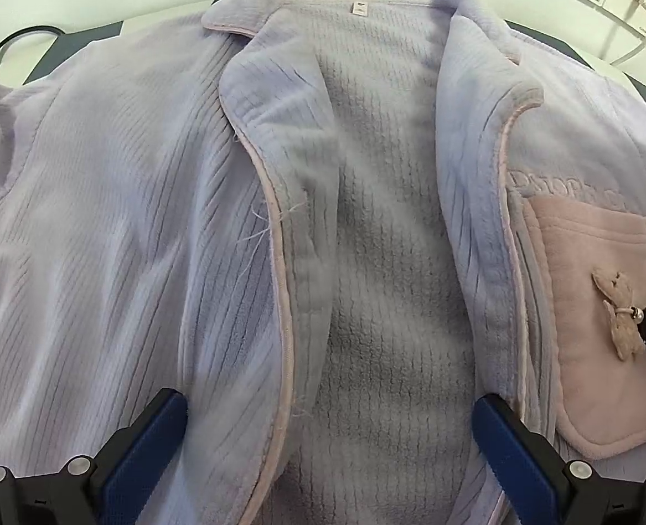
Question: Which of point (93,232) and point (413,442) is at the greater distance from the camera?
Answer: point (93,232)

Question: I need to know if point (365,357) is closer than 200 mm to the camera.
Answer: yes

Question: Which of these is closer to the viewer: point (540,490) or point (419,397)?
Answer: point (540,490)

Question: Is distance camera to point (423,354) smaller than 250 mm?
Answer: yes

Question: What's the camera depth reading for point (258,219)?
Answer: 116 mm

